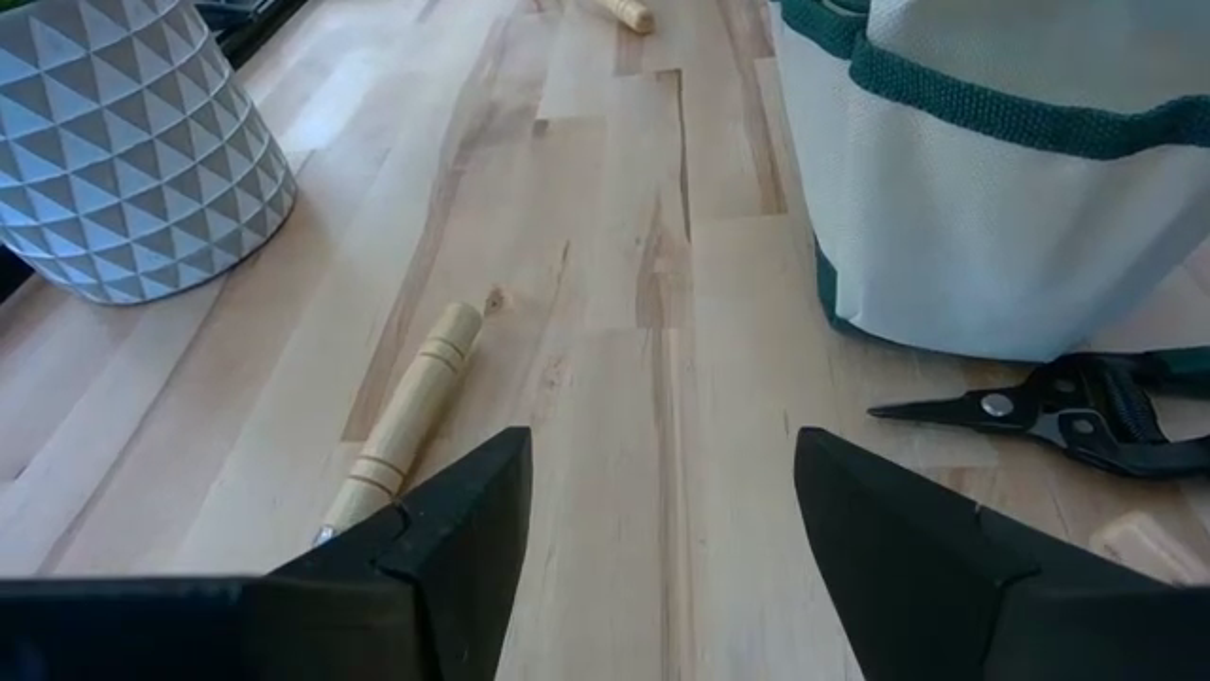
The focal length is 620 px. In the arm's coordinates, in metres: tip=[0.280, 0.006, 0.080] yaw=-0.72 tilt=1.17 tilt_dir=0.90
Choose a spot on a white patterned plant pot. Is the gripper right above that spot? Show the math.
White patterned plant pot: pixel (148, 180)
Where the gripper would land: (690, 630)
Error right in the image ≈ -0.216 m
Error up in the image ≈ 0.178 m
Image right, in the arm's axes = (cos(yaw), sin(yaw)) = (cos(-0.72), sin(-0.72)) = (0.752, -0.659)
Image up, in the arm's axes = (-sin(yaw), cos(yaw)) = (0.659, 0.752)
Move = error right × image right + error up × image up = -0.216 × (0.752, -0.659) + 0.178 × (0.659, 0.752) = (-0.045, 0.276) m
Goal = tip + move = (0.280, 0.006) + (-0.045, 0.276) = (0.235, 0.282) m
Distance to move = √((-0.045)² + 0.276²) = 0.280 m
Lined up (within 0.02 m)? 0.280 ≥ 0.02, so no
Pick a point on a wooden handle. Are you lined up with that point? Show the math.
Wooden handle: pixel (371, 485)
Where the gripper would land: (690, 630)
Error right in the image ≈ -0.095 m
Error up in the image ≈ 0.044 m
Image right, in the arm's axes = (cos(yaw), sin(yaw)) = (cos(-0.72), sin(-0.72)) = (0.752, -0.659)
Image up, in the arm's axes = (-sin(yaw), cos(yaw)) = (0.659, 0.752)
Move = error right × image right + error up × image up = -0.095 × (0.752, -0.659) + 0.044 × (0.659, 0.752) = (-0.042, 0.096) m
Goal = tip + move = (0.280, 0.006) + (-0.042, 0.096) = (0.238, 0.102) m
Distance to move = √((-0.042)² + 0.096²) = 0.105 m
Lined up (within 0.02 m)? 0.105 ≥ 0.02, so no
